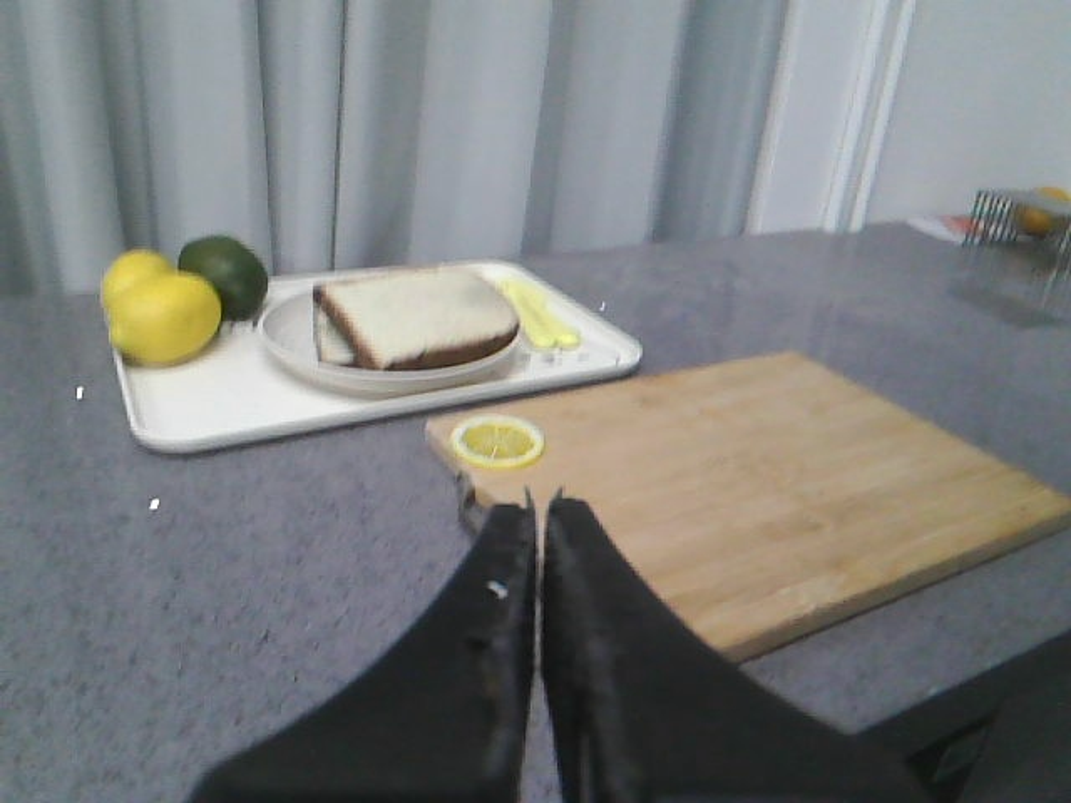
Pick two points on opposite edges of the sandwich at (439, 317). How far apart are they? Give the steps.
Real size ~ 14.9 cm
Edges: (316, 324), (515, 313)
Apparent size = sqrt((515 - 316)**2 + (324 - 313)**2) = 199 px
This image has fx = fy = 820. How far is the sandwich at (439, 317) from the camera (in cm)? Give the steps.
Distance from the camera = focal length * real size / apparent size = 820 * 14.9 / 199 = 61.4 cm
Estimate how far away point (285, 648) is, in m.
0.37
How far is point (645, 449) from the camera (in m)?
0.52
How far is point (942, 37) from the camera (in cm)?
109.9
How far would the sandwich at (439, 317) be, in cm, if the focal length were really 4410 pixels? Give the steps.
Distance from the camera = focal length * real size / apparent size = 4410 * 14.9 / 199 = 330.2 cm
